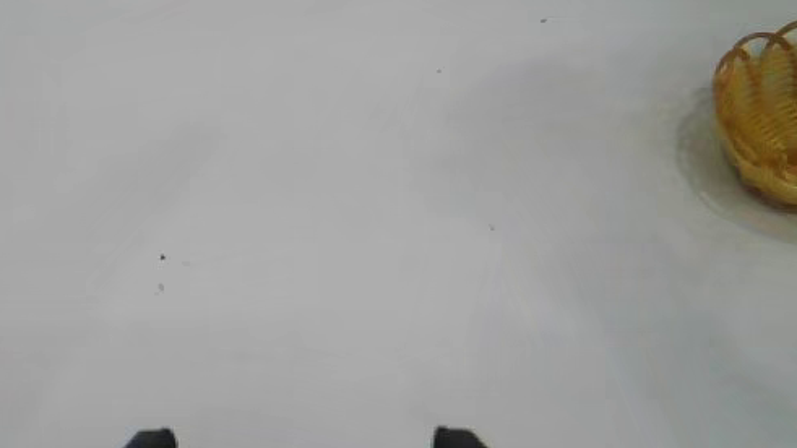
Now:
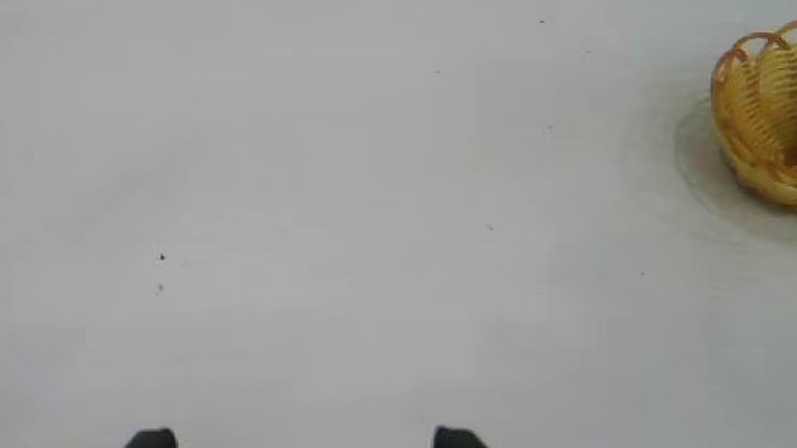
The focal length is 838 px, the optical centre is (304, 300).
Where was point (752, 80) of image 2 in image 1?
[754, 80]
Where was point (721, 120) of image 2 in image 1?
[723, 120]
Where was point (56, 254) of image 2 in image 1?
[56, 253]
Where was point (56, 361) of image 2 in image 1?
[56, 360]
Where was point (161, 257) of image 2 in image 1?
[162, 256]
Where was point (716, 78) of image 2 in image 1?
[718, 78]
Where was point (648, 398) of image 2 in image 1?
[651, 398]
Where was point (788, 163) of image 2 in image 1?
[791, 162]
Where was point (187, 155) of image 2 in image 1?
[188, 154]
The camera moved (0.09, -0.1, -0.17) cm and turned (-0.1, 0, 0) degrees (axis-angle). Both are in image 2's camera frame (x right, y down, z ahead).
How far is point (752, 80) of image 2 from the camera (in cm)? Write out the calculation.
In image 1: (754, 80)
Lens distortion: small
Without the rotation = (754, 80) rotated by (0.1, 0, 0) degrees = (754, 78)
Shift in x = 754 − 752 = 2 px, too small to triangulate
Depth by eye ≈ 45.3 cm
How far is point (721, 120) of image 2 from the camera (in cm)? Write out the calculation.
In image 1: (723, 120)
Lens distortion: small
Without the rotation = (723, 120) rotated by (0.1, 0, 0) degrees = (723, 118)
Shift in x = 723 − 721 = 2 px, too small to triangulate
Depth by eye ≈ 44.0 cm
